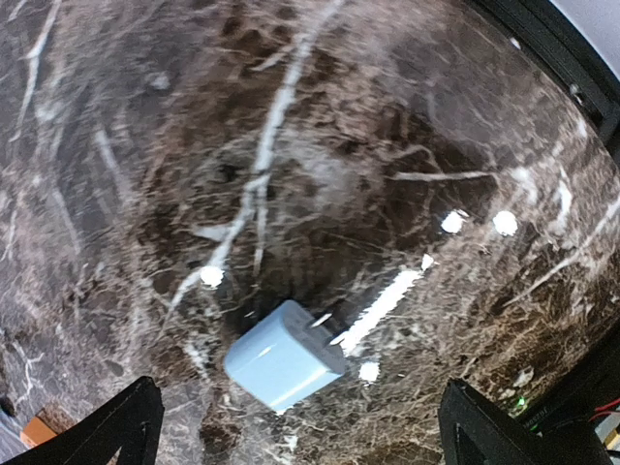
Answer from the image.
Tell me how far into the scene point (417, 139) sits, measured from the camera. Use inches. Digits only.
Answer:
5.0
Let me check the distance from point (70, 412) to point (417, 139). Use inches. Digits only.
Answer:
14.7
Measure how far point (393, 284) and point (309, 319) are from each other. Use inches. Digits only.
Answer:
1.7
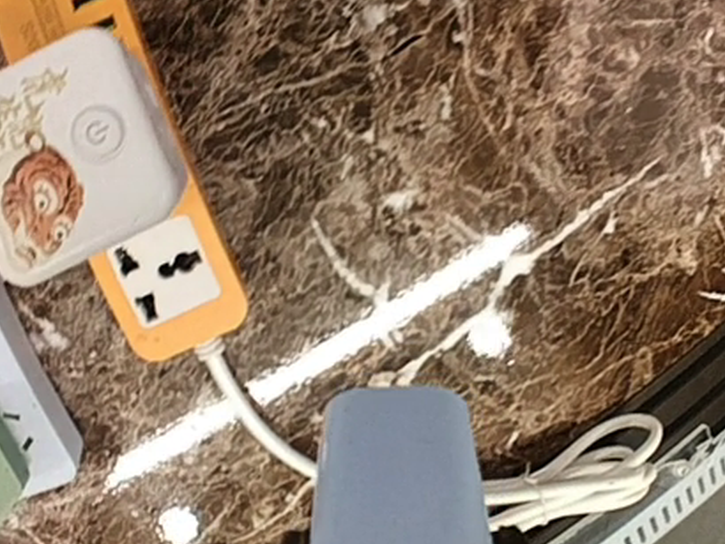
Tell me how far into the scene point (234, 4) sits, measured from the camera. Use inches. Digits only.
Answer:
8.9
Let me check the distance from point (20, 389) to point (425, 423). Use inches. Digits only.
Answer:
7.4
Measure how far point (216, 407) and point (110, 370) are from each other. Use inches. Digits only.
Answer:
2.0
